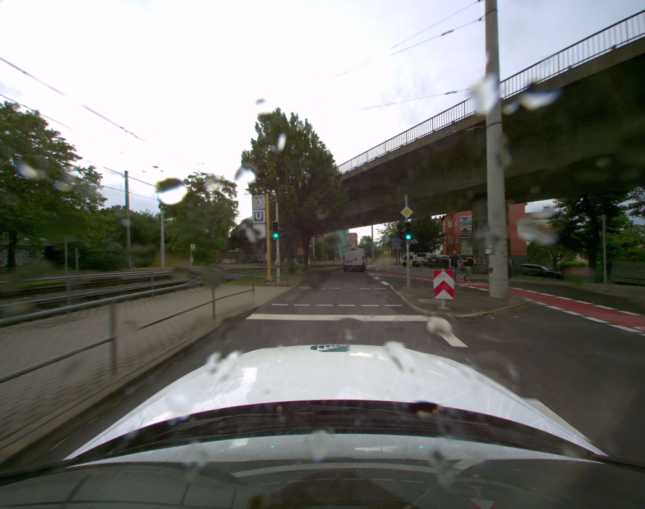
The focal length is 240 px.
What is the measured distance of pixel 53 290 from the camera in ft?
38.8

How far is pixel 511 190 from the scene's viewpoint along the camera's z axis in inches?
757

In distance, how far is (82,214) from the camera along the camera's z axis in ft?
74.7

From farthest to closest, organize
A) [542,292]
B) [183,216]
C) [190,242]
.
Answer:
[183,216], [190,242], [542,292]

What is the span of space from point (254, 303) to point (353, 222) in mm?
27758

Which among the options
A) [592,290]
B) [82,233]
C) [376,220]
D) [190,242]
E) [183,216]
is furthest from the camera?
[183,216]

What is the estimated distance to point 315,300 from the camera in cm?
820

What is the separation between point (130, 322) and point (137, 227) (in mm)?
41206

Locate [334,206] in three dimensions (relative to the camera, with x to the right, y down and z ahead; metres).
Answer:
(0.59, -3.73, 19.43)

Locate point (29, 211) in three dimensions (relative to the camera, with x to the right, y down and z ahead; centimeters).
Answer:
(-2376, -327, 1929)

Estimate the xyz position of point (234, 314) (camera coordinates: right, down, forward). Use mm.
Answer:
(-2237, 1449, 5801)

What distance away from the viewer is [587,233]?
23935mm

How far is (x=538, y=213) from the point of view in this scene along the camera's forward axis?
45.2 meters

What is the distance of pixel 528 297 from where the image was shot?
911cm

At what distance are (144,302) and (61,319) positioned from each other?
211 cm

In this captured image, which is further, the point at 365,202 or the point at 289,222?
the point at 365,202

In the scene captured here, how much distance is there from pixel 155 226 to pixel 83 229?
36708 millimetres

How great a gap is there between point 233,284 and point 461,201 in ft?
70.2

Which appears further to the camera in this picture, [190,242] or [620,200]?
[190,242]

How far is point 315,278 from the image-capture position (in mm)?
15797

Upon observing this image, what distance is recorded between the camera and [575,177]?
16.1 m

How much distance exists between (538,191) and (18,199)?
4112 cm

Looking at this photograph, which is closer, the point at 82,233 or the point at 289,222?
the point at 289,222
